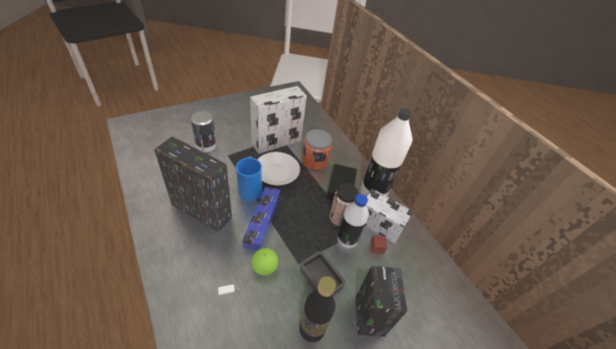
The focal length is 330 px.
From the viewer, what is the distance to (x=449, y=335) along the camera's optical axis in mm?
779

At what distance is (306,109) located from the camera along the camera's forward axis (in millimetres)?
1305

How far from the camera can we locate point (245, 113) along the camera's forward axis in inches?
49.12

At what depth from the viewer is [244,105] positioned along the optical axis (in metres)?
1.282

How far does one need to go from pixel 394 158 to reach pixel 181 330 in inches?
25.64

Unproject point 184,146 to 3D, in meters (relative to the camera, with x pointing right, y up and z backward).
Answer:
(-0.296, 0.067, -0.797)

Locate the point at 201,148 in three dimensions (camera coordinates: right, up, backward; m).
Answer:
(-0.343, 0.083, -1.075)

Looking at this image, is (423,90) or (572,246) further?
(423,90)

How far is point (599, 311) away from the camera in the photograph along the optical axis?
749 millimetres

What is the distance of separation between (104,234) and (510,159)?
5.554ft

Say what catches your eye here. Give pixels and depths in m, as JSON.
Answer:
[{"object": "tray", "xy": [320, 269], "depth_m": 0.853}, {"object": "jar", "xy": [342, 201], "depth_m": 0.873}, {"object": "box", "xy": [386, 216], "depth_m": 0.891}, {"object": "mug", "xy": [249, 182], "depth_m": 0.917}]

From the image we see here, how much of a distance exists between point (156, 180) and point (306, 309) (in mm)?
616

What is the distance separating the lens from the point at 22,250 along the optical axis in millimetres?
1498

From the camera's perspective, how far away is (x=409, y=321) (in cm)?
79.0

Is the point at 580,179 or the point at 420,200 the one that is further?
the point at 420,200

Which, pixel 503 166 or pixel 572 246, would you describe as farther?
pixel 503 166

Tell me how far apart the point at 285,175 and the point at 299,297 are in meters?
0.390

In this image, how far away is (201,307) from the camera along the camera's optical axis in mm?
762
